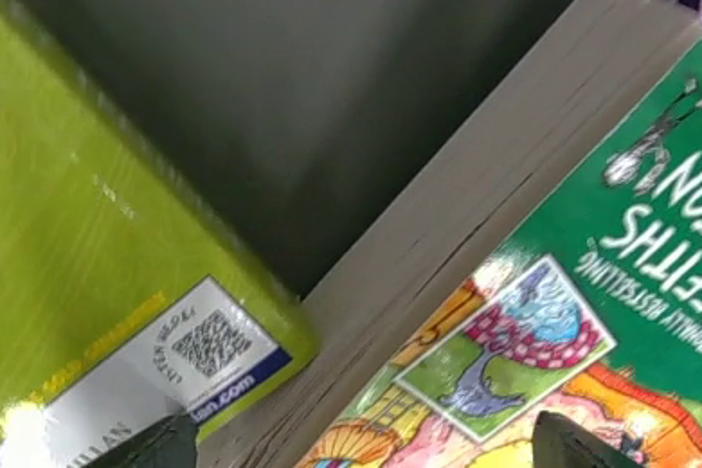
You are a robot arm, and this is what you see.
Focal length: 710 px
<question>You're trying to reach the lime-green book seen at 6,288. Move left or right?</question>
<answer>left</answer>
